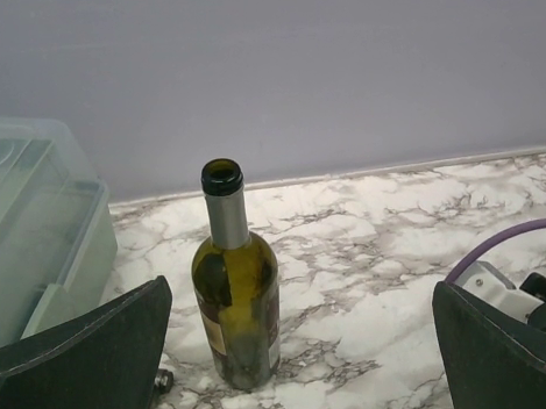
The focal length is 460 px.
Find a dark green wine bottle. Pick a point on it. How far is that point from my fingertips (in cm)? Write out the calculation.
Where the fingertips would meet: pixel (300, 292), depth ~ 14.9 cm
Dark green wine bottle: pixel (233, 268), depth ~ 36.6 cm
Forward = object depth - fingertip depth = 36.6 - 14.9 = 21.7 cm
Right of the fingertips ~ -6.4 cm
Down from the fingertips ~ 0.9 cm
Straight-line distance = sqrt(forward**2 + right**2 + down**2) = sqrt(21.7**2 + (-6.4)**2 + 0.9**2) = 22.6 cm
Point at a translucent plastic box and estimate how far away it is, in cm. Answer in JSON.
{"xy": [29, 229], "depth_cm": 42.0}
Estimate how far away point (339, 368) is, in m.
0.531
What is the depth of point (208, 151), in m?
0.677
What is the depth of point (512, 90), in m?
0.738
